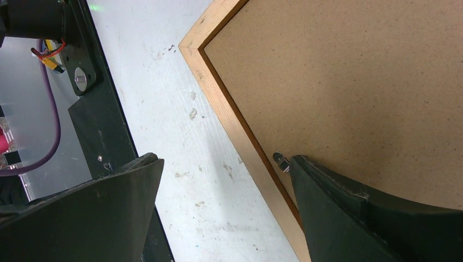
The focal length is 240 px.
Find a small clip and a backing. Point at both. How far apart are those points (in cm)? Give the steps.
Small clip: at (282, 161), depth ≈ 15.7 cm
Backing: at (355, 76), depth ≈ 12.4 cm
Difference in the image plane ≈ 5.8 cm
Depth difference = 15.7 − 12.4 = 3.3 cm
Straight-line distance = √(difference in the image plane² + depth difference²) = √(5.8² + 3.3²) = 6.7 cm
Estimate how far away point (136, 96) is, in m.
0.257
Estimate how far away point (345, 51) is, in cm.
12.4
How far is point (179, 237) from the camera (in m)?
0.268
